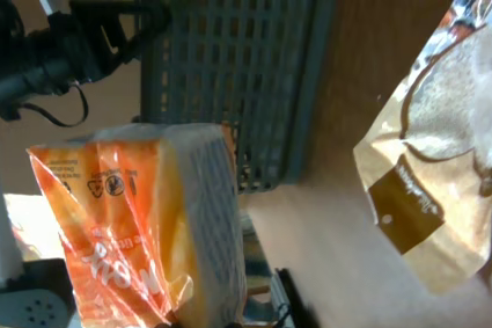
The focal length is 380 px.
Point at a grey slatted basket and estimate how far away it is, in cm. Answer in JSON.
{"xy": [232, 65], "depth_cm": 54.9}
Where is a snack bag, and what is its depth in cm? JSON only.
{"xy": [139, 187], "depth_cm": 9.2}
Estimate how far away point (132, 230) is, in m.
0.098
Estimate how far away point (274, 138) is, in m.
0.608
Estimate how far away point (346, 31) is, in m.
0.502
